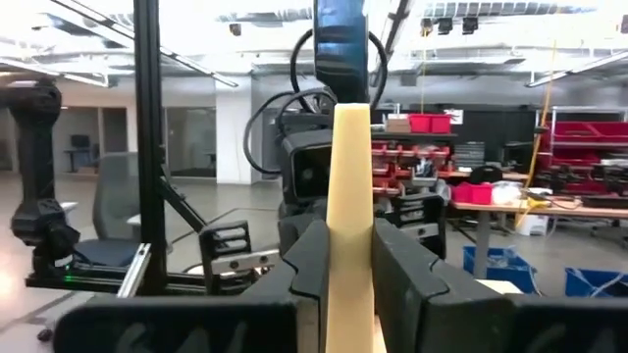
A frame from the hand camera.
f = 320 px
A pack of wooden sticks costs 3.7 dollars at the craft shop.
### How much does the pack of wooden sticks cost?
3.7 dollars

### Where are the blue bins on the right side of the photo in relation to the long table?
The blue bins are on the floor, below the level of the tabletop.

### Say the depth of pixel (279, 72). No need to be exact. Use a full sentence.
The photo places pixel (279, 72) at a depth of 5.1 meters.

### From where this photo was taken, how far away is pixel (566, 33)? No need to be exact. Use a full sentence.
The range from the camera to pixel (566, 33) is 3.7 meters.

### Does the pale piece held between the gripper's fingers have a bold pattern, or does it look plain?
It looks plain, with a mostly even cream-yellow surface.

### Estimate the camera's range to the pale cream flat stick at (350, 168). No need to be exact. Use a full sentence.
From where the picture was taken, the pale cream flat stick at (350, 168) is about 0.1 meters away.

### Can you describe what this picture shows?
A dark gripper holds a pale, upright stick in a large workshop or lab with robot equipment, red and blue bins, a table and an office chair.

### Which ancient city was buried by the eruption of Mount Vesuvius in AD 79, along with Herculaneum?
Pompeii

